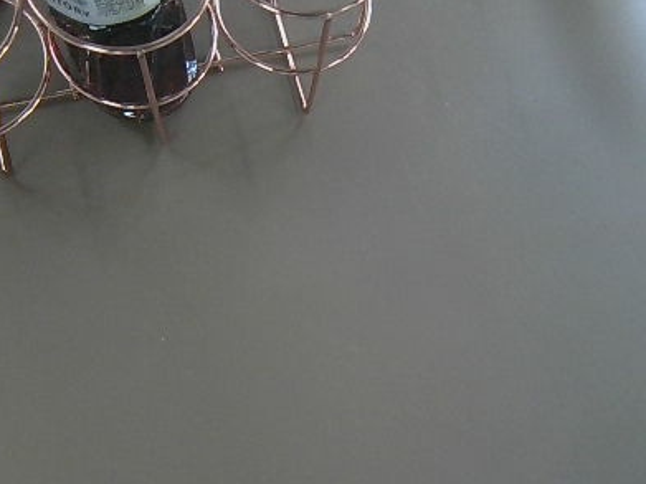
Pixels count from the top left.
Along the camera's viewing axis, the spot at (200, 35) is 19 in out.
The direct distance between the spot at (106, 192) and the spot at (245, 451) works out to 7 in.
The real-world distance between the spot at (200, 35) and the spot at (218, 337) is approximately 7 in.
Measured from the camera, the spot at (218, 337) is 17 in away.
